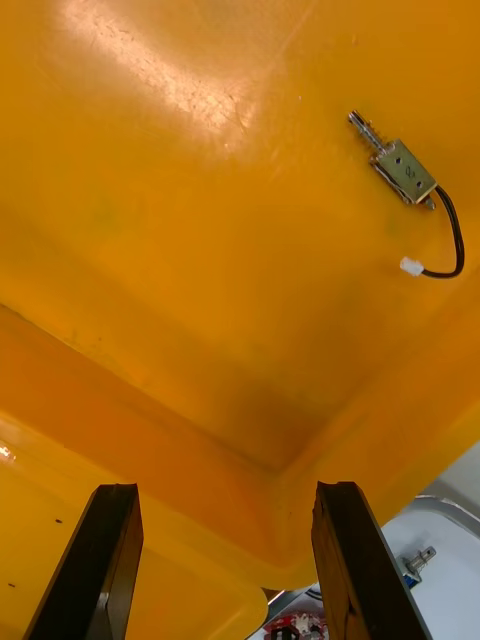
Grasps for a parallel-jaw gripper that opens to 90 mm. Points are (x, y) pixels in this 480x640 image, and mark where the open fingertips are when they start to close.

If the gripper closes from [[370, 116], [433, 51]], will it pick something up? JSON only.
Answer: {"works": false, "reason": "misses"}

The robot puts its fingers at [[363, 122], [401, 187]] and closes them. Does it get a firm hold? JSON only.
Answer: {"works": false, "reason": "too_narrow"}

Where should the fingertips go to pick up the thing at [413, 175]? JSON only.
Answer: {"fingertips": [[354, 183], [412, 125]]}

